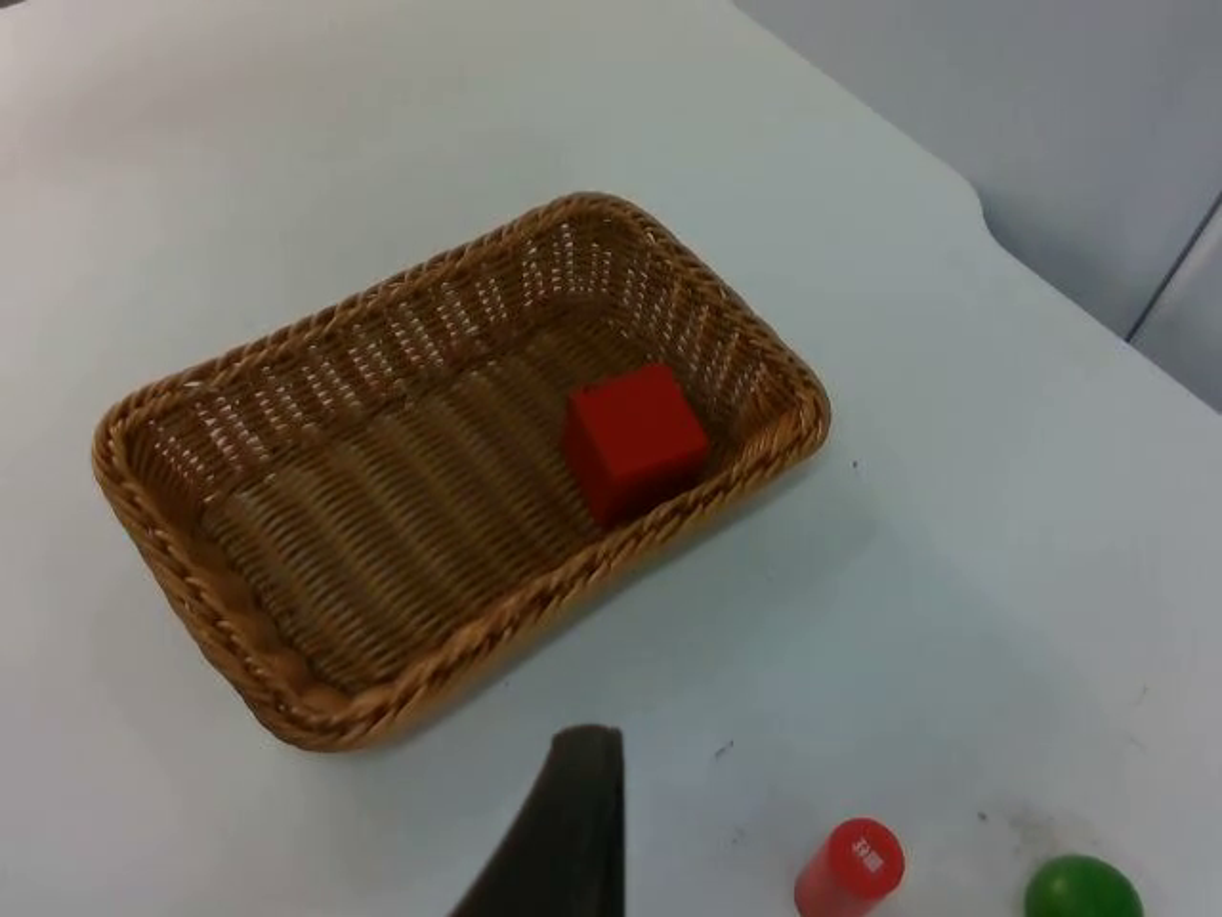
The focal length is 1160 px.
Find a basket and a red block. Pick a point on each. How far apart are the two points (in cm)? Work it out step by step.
Basket: at (346, 497), depth: about 54.6 cm
Red block: at (634, 444), depth: about 51.3 cm
Difference in the image plane: about 13.7 cm
Depth difference = 54.6 - 51.3 = 3.3 cm
Straight-line distance = sqrt(difference in the image plane^2 + depth difference^2) = sqrt(13.7^2 + 3.3^2) = 14.1 cm
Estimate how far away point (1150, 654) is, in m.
0.553
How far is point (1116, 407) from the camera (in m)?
0.638
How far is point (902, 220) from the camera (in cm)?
70.7
